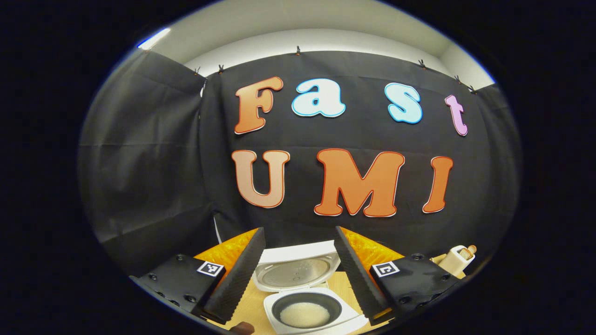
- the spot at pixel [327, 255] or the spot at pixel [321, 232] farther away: spot at pixel [321, 232]
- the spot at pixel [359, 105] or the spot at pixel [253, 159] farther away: spot at pixel [253, 159]
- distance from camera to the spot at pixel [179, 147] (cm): 60.4
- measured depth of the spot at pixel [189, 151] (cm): 67.8
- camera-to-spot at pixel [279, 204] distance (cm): 63.4
